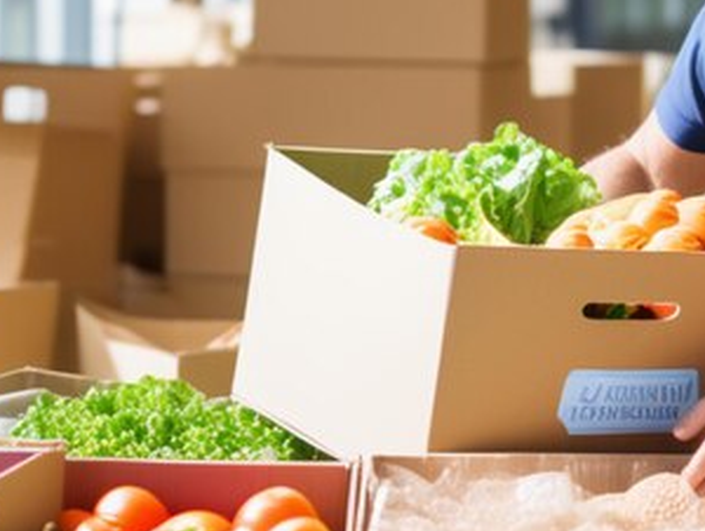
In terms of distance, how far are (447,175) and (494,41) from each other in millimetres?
2088

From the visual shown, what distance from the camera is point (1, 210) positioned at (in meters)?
4.05

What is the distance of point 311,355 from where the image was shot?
2112 mm

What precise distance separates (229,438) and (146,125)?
223cm

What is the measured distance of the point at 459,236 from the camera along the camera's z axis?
2009mm

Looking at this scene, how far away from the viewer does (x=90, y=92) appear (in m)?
4.33

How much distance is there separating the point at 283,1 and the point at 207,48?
1484 mm

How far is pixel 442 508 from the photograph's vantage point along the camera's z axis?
1.81 metres

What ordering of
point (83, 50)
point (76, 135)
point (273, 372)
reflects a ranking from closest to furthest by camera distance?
point (273, 372)
point (76, 135)
point (83, 50)

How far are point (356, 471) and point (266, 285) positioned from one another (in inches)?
14.2

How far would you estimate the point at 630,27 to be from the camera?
41.3 ft

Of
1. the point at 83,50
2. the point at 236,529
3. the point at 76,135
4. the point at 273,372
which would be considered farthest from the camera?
the point at 83,50

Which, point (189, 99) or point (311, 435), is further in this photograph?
point (189, 99)

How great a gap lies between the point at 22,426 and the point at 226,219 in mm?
2078

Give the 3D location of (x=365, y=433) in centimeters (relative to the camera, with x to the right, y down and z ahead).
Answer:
(1, 15, 202)

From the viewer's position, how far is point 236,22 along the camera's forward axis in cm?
598

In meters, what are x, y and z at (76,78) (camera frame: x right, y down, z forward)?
(-0.53, -0.36, 4.33)

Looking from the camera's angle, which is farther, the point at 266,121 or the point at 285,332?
the point at 266,121

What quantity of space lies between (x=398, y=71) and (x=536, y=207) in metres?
2.04

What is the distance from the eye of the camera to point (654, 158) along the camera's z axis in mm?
2478

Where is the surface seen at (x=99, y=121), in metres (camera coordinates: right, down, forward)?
(-0.49, -0.28, 4.33)

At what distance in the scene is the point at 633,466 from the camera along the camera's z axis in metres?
1.90

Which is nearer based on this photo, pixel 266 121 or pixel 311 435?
pixel 311 435
